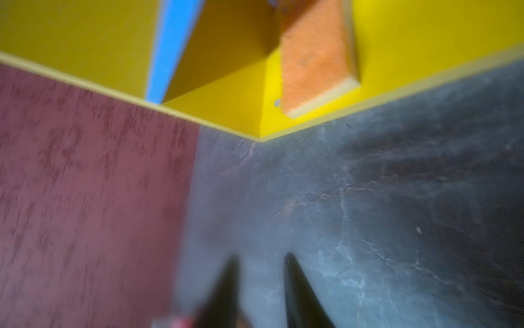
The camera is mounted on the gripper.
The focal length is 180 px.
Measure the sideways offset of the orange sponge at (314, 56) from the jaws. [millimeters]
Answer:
Maybe 51 millimeters to the right.
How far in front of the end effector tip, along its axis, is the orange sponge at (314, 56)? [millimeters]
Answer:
118 millimeters along the approach axis.
